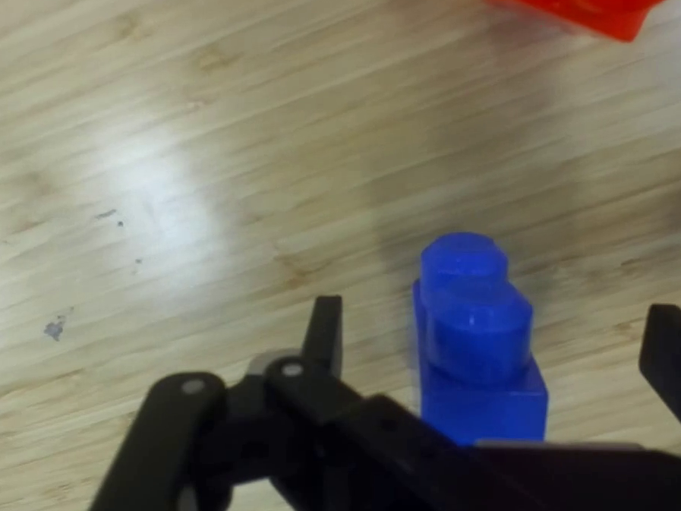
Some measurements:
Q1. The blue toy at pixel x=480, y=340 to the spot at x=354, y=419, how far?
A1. 0.054 m

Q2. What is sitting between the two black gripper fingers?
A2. A blue toy brick is between the two black gripper fingers.

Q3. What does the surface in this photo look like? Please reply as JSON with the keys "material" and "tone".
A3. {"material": "wood or wood-look", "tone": "light"}

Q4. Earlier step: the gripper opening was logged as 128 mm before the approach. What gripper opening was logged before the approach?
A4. 128 mm

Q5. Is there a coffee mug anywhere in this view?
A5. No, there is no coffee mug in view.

